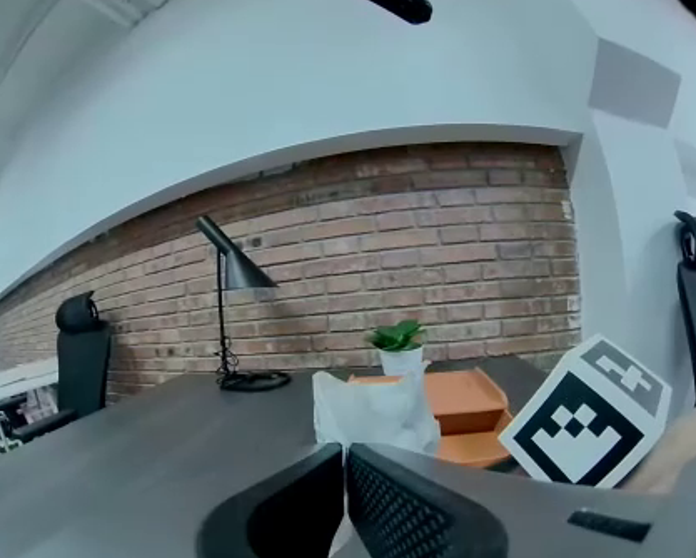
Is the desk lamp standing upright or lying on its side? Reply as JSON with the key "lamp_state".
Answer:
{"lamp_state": "upright"}
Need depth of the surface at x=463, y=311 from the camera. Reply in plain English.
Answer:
Looks like 0.738 m.
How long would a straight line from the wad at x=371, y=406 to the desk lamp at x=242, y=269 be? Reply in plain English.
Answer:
I'd say 0.653 m.
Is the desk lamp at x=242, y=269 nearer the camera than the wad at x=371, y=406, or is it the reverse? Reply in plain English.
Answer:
The wad is closer to the camera.
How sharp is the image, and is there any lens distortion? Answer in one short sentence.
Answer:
The image is a little soft, with clear wide-angle distortion that bends straight lines.
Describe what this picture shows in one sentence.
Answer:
A gripper reaches over a dark table with a crumpled white piece of material, an orange box, a small potted plant, a black desk lamp and a black-and-white patterned cube, in front of a brick wall.
